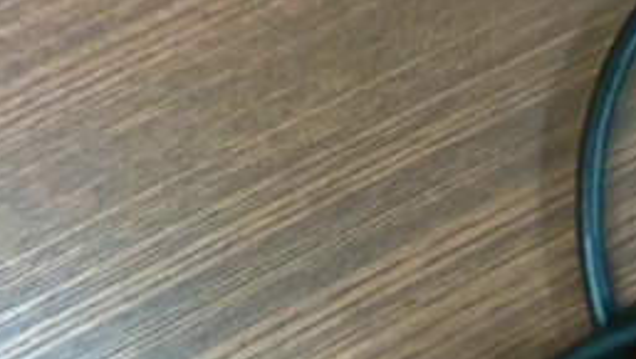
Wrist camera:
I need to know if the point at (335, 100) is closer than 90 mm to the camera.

no

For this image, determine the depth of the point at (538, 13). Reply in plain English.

The depth of the point at (538, 13) is 169 mm.

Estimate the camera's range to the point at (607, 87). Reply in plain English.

Along the camera's viewing axis, the point at (607, 87) is 155 mm out.

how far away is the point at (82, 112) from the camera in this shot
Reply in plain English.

The point at (82, 112) is at a depth of 175 mm.

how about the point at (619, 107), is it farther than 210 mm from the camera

no

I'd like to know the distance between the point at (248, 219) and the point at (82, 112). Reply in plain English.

The vector from the point at (248, 219) to the point at (82, 112) has a length of 39 mm.

